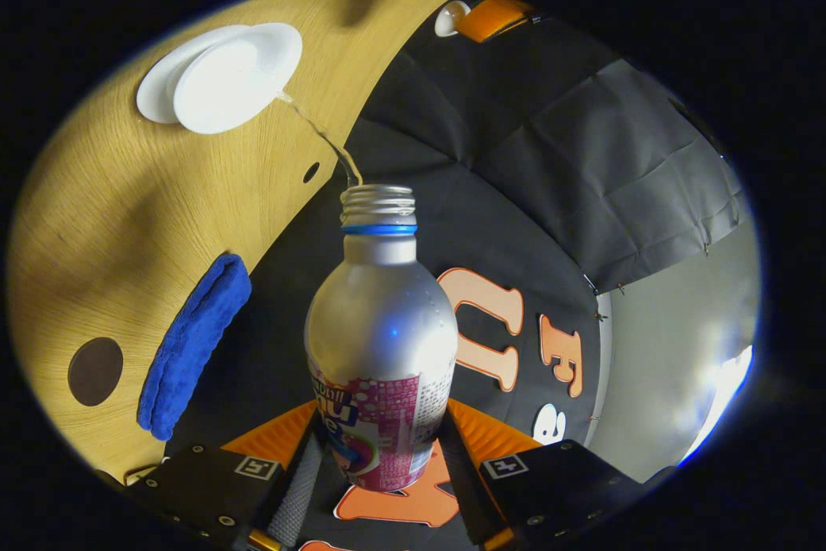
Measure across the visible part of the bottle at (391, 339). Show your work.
Physical size ≈ 5.8 cm
Edge pixels: (304, 327), (457, 348)
Size in the image = sqrt((457 - 304)^2 + (348 - 327)^2) = 154 px
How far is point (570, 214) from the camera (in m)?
0.723
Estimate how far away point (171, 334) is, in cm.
22.2
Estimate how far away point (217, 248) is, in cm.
27.3
